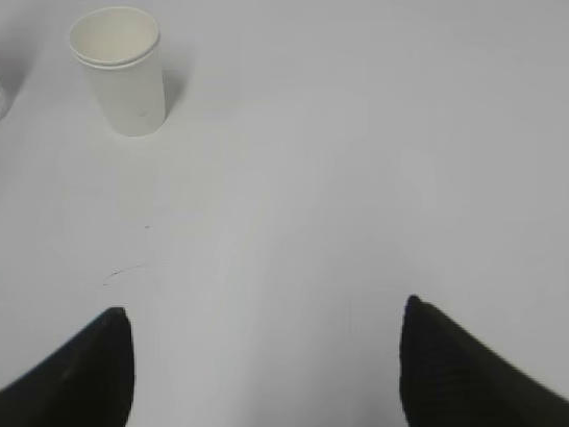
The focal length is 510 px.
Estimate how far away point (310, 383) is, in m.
0.338
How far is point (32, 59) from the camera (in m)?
0.518
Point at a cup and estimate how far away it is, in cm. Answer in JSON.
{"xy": [121, 70], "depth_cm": 40.0}
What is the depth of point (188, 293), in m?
0.375
